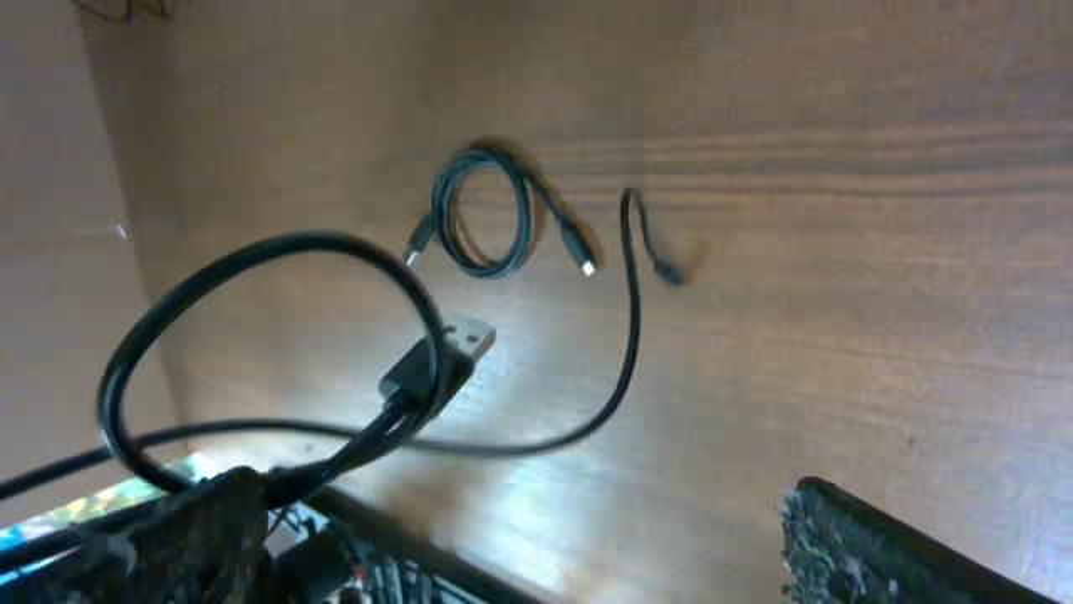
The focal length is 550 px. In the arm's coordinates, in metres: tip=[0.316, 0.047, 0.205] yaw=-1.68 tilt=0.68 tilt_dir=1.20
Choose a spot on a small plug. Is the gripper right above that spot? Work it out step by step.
Small plug: at (575, 242)
Going straight down, the gripper lands at: (811, 282)
Gap right in the picture: about -0.132 m
Gap up in the picture: about 0.007 m
Picture right, in the arm's axes = (cos(yaw), sin(yaw)) = (cos(-1.68), sin(-1.68)) = (-0.109, -0.994)
Picture up, in the arm's axes = (-sin(yaw), cos(yaw)) = (0.994, -0.109)
Move = gap right * picture right + gap up * picture up = -0.132 * (-0.109, -0.994) + 0.007 * (0.994, -0.109) = (0.021, 0.130) m
New position = tip + move = (0.316, 0.047) + (0.021, 0.130) = (0.337, 0.177) m
Length of the move = sqrt(0.021^2 + 0.130^2) = 0.132 m
Lined up (within 0.02 m)? 0.132 >= 0.02, so no
